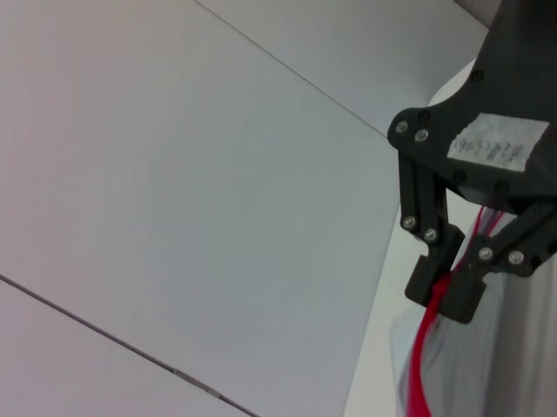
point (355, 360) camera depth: 0.501 metres
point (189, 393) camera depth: 0.415 metres
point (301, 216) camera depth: 0.553 metres
